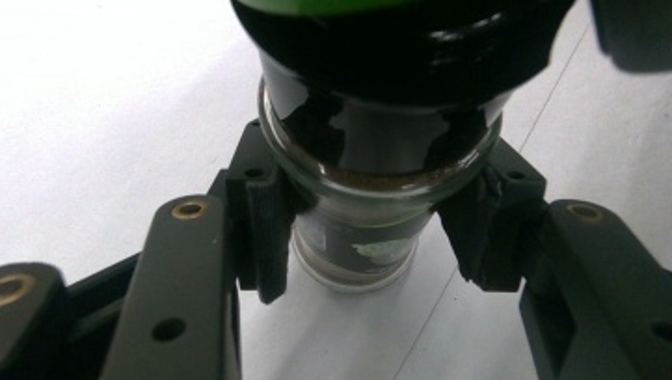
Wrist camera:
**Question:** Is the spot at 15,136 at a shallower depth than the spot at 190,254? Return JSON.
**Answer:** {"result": false}

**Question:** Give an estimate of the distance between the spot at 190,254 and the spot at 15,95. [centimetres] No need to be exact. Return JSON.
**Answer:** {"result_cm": 17}

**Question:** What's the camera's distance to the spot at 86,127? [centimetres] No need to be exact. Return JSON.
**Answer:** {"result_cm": 16}

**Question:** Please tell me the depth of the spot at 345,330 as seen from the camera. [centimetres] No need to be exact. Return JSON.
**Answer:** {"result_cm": 13}

